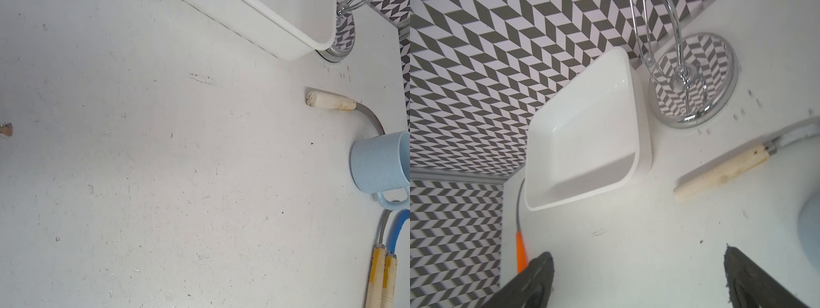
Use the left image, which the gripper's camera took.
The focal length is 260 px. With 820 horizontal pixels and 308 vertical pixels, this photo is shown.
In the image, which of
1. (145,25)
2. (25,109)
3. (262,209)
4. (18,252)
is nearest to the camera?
(18,252)

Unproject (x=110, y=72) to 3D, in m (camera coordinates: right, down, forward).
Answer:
(-0.096, -0.077, 0.287)

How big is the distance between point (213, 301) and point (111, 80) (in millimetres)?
256

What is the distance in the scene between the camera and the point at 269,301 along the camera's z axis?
33.5cm

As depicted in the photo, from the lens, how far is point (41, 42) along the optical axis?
0.260 meters

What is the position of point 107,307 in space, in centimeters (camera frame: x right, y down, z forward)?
(-9.1, 13.7, 24.0)

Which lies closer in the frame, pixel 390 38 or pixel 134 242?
pixel 134 242

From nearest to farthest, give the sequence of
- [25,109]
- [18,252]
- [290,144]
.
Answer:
[18,252], [25,109], [290,144]

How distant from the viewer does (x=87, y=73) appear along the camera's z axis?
0.275 m

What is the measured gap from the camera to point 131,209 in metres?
0.269

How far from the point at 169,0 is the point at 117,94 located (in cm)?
13.9

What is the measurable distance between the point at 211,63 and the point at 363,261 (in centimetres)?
42.9

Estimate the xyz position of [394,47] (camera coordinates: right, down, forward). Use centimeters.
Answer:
(49.3, -25.6, 67.8)

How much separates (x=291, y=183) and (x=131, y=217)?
0.815ft

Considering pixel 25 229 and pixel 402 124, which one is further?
pixel 402 124

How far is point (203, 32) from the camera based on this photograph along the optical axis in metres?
0.361

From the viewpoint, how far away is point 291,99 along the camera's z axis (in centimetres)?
43.2

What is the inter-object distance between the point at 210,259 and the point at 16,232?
0.190 meters

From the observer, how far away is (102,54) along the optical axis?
286mm

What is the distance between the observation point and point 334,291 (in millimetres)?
408

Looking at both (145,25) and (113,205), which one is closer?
(113,205)

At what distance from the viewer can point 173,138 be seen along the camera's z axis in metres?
0.310

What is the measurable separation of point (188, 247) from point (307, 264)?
21.0 cm
